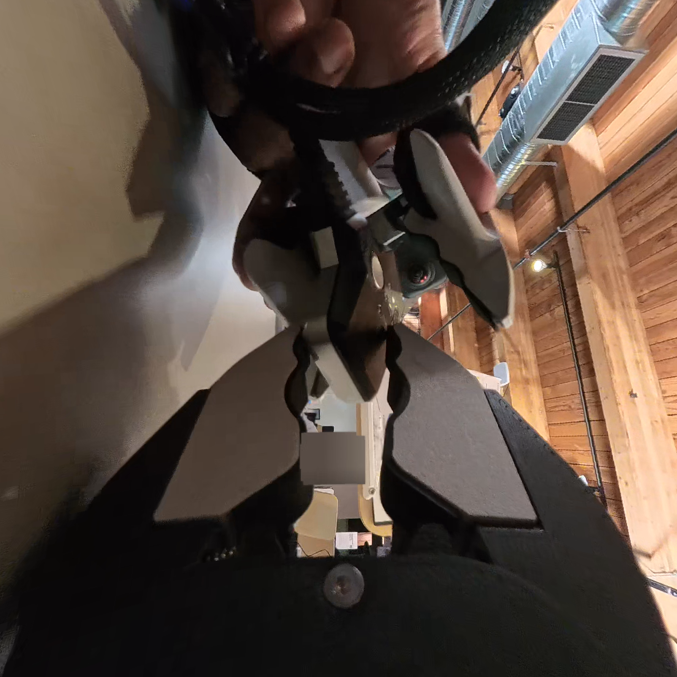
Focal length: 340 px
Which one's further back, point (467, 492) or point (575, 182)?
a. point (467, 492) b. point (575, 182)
b

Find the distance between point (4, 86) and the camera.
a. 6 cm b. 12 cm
a

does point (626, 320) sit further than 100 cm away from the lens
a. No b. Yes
b

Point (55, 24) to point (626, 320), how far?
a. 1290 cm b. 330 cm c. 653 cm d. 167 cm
b

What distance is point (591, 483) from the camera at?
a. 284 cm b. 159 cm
a

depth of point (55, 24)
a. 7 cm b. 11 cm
a

